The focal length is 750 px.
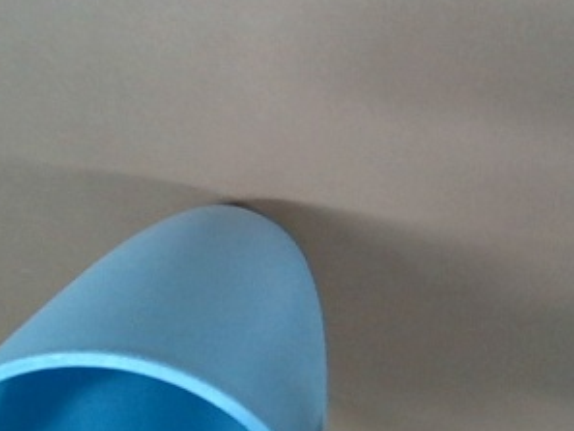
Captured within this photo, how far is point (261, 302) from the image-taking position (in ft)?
0.554

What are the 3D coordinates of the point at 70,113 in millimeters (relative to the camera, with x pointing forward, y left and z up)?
(238, 66, 32)

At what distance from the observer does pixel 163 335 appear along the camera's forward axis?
0.141 m

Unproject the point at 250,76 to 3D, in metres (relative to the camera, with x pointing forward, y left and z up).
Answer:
(0.222, 0.010, 0.041)

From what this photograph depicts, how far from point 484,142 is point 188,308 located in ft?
0.354

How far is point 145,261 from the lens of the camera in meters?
0.172

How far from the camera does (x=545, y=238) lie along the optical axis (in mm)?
223

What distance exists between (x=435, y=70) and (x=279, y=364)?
10.2 centimetres

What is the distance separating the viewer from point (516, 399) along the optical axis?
0.247 m

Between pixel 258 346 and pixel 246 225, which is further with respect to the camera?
pixel 246 225

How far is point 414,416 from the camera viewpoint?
25.7 cm

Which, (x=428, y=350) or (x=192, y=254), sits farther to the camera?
(x=428, y=350)

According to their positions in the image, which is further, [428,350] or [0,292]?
[0,292]

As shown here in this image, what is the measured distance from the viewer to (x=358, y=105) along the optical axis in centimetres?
21.9

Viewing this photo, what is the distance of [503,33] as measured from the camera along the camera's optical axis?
8.00 inches

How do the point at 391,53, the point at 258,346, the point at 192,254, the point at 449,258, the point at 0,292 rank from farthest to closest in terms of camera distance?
the point at 0,292, the point at 449,258, the point at 391,53, the point at 192,254, the point at 258,346

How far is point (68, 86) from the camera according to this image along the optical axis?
0.770ft

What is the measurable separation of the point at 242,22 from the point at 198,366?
0.116 m

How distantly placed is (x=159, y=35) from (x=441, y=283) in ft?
0.376

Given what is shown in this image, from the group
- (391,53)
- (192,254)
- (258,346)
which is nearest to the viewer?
(258,346)

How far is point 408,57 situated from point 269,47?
4.0 centimetres

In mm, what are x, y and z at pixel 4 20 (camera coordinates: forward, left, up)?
(230, 83, 58)

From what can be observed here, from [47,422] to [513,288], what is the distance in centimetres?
13.9
